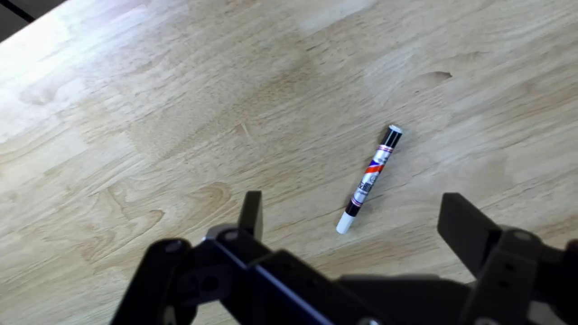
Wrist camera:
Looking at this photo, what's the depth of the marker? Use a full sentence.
The distance between the lens and the marker is 376mm.

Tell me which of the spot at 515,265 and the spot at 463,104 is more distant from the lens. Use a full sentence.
Of the spot at 515,265 and the spot at 463,104, the camera is farther from the spot at 463,104.

